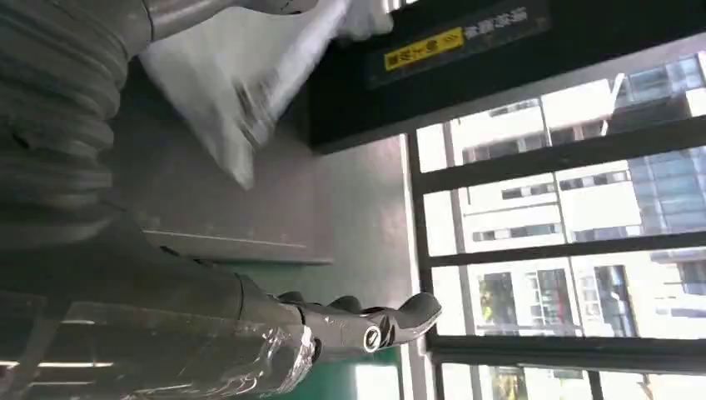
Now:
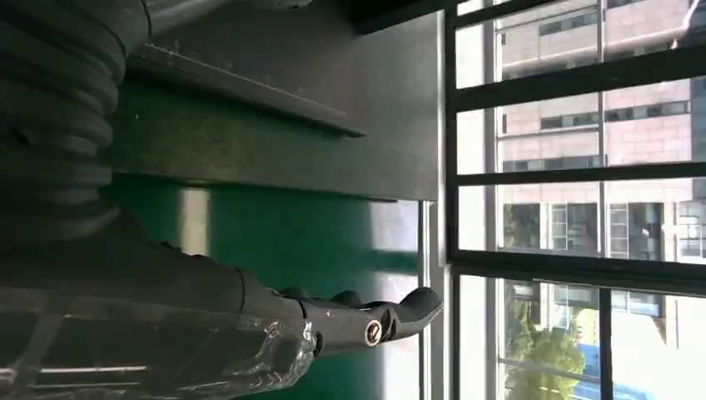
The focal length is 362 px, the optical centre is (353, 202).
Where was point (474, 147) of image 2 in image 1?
[444, 225]
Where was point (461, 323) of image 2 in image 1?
out of view
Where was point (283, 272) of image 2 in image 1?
out of view
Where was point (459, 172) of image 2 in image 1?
[431, 253]
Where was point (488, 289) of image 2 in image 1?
[472, 377]
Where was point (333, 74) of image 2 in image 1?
[290, 203]
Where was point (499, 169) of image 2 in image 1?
[469, 246]
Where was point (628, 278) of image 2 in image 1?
[613, 354]
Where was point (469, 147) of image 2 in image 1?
[439, 226]
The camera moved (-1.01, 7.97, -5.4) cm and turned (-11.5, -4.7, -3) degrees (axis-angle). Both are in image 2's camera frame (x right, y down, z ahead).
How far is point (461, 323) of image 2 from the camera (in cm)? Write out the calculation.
Same point in image 1: out of view, so can't triangulate
Estimated depth ≈ 244.8 cm
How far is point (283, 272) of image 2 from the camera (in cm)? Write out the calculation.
Same point in image 1: out of view, so can't triangulate
Estimated depth ≈ 47.3 cm
